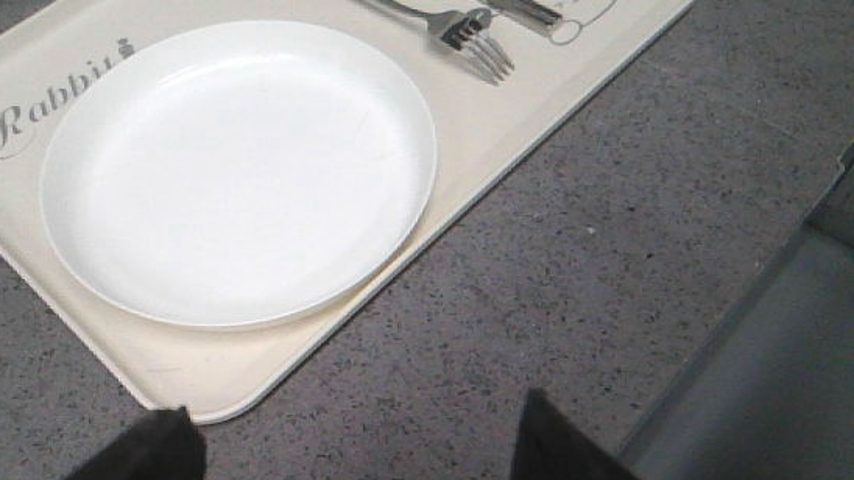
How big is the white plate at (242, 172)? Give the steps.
Physical span: about 18.2 cm
Opposite edges: (42, 175), (434, 175)
Span in pixels = 434 - 42 = 392 px
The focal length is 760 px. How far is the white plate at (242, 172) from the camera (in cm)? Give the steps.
Depth = focal length * physical span / span in pixels = 760 * 18.2 / 392 = 35.3 cm
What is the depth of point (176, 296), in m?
0.334
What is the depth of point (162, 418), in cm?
10.8
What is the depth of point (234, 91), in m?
0.401
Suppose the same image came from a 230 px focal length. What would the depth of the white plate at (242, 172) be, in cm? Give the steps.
Depth = focal length * physical span / span in pixels = 230 * 18.2 / 392 = 10.7 cm
